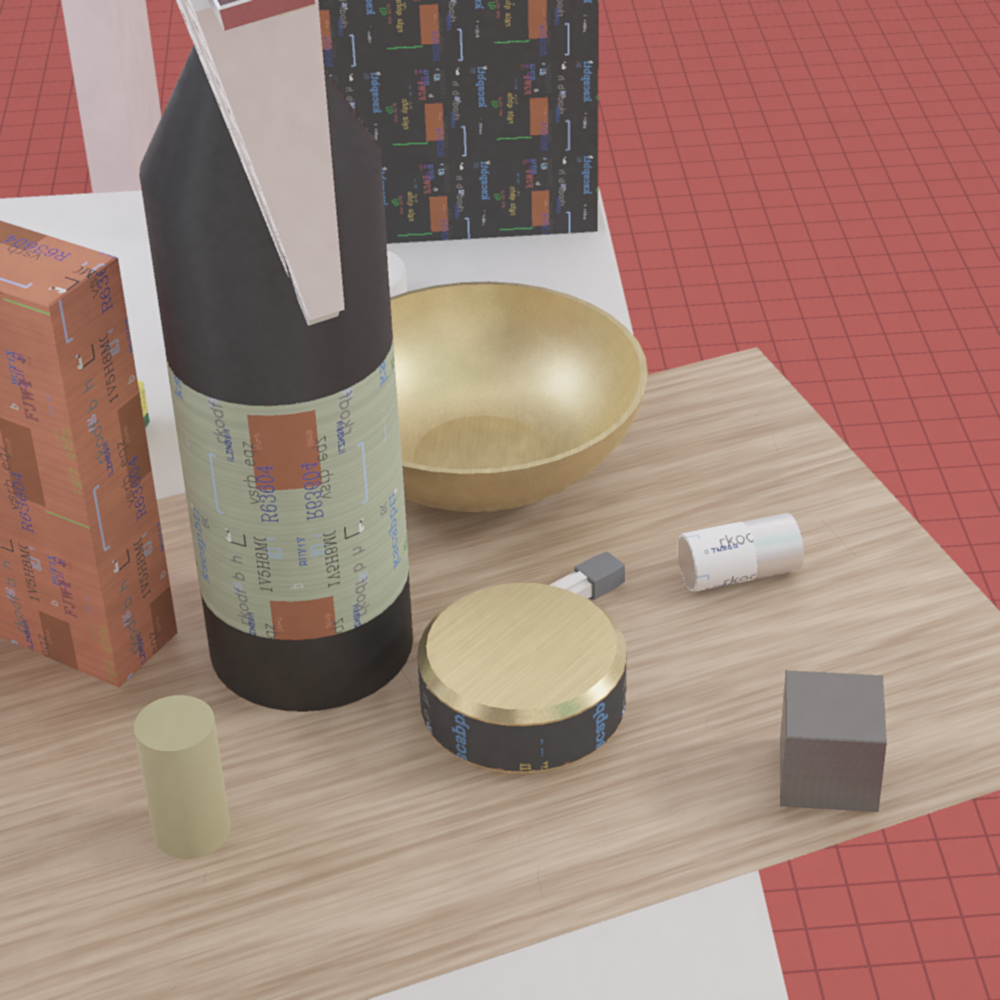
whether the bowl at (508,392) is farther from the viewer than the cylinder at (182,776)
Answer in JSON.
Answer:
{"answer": true}
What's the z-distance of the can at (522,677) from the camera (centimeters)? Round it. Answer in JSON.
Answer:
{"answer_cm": 83}
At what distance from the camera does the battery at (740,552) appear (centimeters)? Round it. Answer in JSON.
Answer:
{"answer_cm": 91}
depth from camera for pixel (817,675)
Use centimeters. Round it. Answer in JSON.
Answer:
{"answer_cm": 82}
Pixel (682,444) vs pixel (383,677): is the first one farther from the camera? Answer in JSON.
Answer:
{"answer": true}
